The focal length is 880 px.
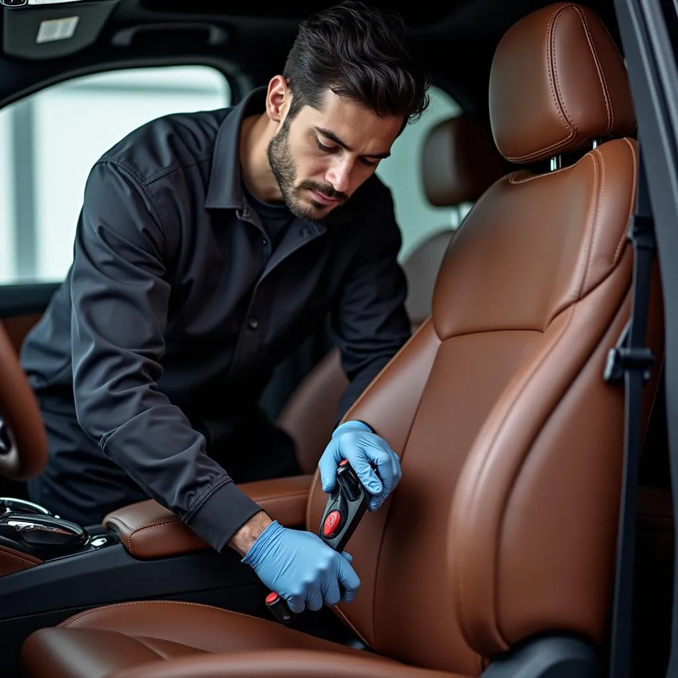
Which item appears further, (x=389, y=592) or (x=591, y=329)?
(x=389, y=592)

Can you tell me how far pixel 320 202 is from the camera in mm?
1469

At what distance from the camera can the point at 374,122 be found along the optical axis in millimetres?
1386

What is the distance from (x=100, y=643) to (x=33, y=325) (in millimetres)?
1118

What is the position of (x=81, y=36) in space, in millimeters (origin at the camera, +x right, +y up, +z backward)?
(-461, 543, -1570)

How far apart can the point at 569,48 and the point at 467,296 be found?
38cm

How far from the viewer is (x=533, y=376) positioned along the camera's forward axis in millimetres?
1047

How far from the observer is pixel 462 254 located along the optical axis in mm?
1396

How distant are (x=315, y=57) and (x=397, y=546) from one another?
2.54 ft

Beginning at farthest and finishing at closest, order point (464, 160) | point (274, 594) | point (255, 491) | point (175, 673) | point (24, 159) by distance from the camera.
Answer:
point (24, 159)
point (464, 160)
point (255, 491)
point (274, 594)
point (175, 673)

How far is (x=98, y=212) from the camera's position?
4.61 ft

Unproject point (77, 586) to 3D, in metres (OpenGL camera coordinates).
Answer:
(-0.38, -0.36, -1.27)

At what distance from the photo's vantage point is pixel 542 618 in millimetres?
1028

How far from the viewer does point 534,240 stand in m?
1.23

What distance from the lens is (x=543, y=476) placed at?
1.03m

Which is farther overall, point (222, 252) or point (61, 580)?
point (222, 252)

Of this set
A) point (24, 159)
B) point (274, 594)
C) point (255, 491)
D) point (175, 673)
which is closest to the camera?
point (175, 673)

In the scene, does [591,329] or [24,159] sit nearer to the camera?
[591,329]

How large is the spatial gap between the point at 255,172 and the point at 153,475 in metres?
0.61

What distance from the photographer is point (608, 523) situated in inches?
41.7

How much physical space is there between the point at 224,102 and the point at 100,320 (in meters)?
0.89

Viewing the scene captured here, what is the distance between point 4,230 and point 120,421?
3066mm

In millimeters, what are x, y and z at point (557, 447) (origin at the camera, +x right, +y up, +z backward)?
(257, -128, -1029)
